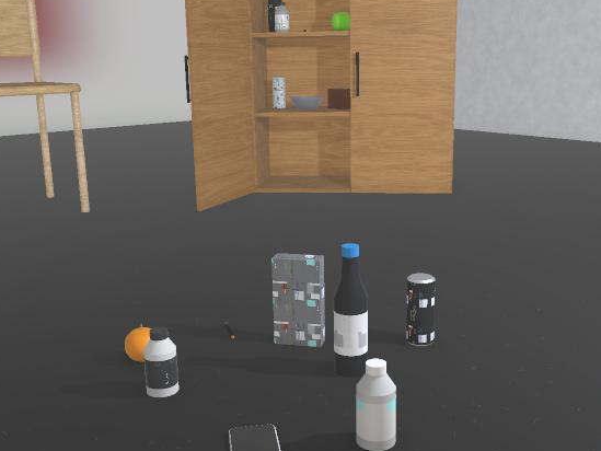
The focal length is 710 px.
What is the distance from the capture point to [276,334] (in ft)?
4.57

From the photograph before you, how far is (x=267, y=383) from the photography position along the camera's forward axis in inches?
48.49

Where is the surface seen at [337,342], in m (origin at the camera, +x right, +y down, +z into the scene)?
(0.065, 0.204, 1.244)

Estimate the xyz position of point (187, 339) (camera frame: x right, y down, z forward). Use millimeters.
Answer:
(-226, 229, 1430)

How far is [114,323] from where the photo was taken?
1.53 metres

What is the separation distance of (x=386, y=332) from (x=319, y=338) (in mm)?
156

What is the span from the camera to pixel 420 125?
108.47 inches

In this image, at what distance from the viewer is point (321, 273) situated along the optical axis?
1.35 meters

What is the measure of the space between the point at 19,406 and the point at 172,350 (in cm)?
26.3

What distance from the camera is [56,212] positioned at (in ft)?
8.61

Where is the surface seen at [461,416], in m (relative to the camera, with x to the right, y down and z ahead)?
(0.251, 0.298, 1.103)

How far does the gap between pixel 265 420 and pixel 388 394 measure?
219 millimetres

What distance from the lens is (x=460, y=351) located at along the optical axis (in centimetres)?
133.8

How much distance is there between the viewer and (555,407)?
3.678 feet

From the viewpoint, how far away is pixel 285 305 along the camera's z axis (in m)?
1.37

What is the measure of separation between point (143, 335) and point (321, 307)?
33.4 cm

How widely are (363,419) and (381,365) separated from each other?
83 mm
